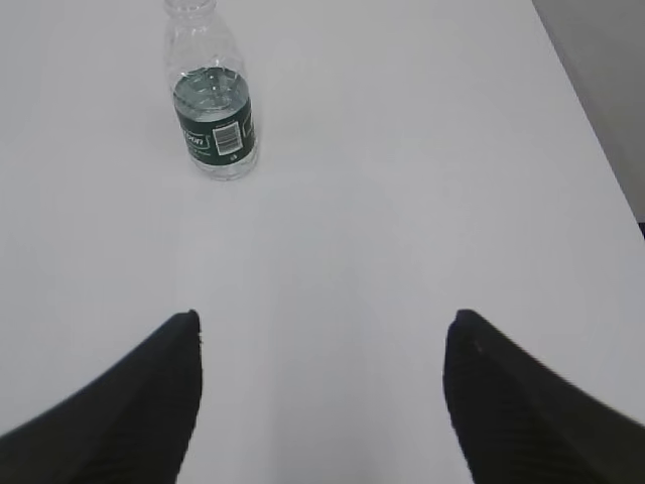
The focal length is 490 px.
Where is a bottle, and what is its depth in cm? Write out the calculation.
Location: (213, 96)
Edge pixels: (173, 95), (247, 77)
Span in the image = √((247 - 173)² + (95 - 77)²) = 76 px
Physical span ≈ 5.5 cm
Distance from the camera = focal length · physical span / span in the image = 490 · 5.5 / 76 = 35.5 cm
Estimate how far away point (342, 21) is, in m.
0.569
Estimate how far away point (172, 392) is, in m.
0.097
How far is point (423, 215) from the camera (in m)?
0.422
